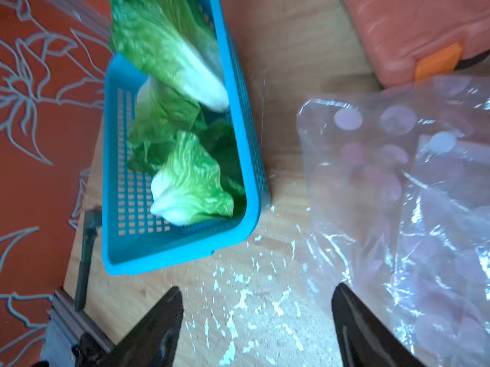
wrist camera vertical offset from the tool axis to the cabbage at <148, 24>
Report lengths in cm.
Go 13.3 centimeters up.
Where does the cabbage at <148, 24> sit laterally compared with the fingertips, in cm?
13.9 centimeters to the left to line up with the cabbage at <148, 24>.
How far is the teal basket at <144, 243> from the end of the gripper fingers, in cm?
It's 28.5 centimeters.
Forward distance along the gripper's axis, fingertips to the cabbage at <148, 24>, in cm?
It's 24.1 centimeters.
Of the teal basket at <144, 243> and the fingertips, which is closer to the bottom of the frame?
The fingertips are nearer the bottom of the frame than the teal basket at <144, 243>.
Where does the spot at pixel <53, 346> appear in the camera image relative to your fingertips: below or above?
In the camera image, the spot at pixel <53, 346> is below the fingertips.
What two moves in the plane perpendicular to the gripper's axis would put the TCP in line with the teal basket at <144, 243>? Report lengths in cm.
The in-plane displacement from the gripper axis to the teal basket at <144, 243> amounts to 17.8 centimeters to the left and 13.6 centimeters down.
